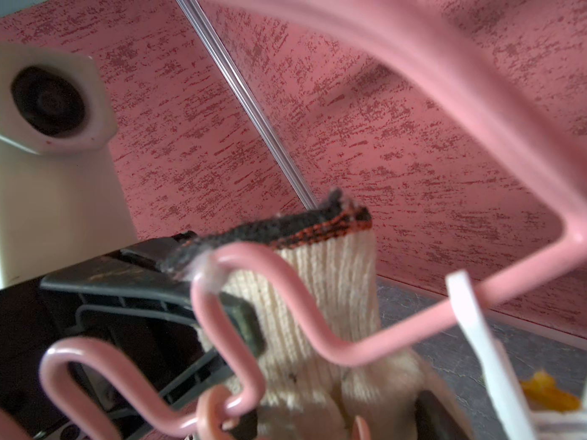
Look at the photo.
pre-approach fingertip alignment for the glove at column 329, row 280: left 2 millimeters; up 46 millimeters
